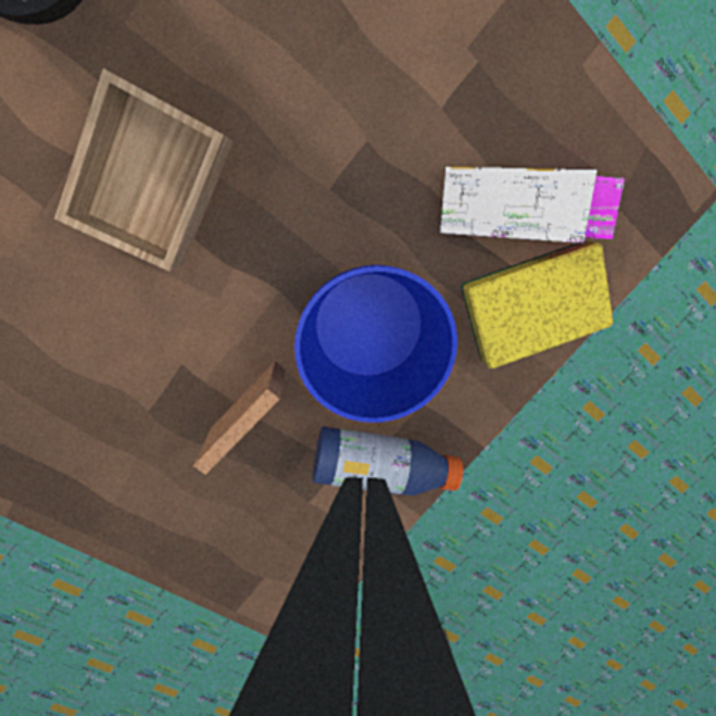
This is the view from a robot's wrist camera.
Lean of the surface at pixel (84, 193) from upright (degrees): 0
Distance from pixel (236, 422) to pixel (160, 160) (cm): 19.0
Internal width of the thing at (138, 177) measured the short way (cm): 6.3
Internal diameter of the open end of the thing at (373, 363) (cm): 10.7
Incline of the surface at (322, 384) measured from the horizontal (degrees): 82
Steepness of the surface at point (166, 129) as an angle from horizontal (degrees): 0
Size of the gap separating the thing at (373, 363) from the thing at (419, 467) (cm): 3.8
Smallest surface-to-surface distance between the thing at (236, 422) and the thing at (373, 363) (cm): 2.3
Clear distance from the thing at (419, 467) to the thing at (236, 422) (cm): 5.3
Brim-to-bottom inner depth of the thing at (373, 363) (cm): 5.9
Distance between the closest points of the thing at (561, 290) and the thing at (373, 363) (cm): 3.1
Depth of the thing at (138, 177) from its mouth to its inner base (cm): 3.1
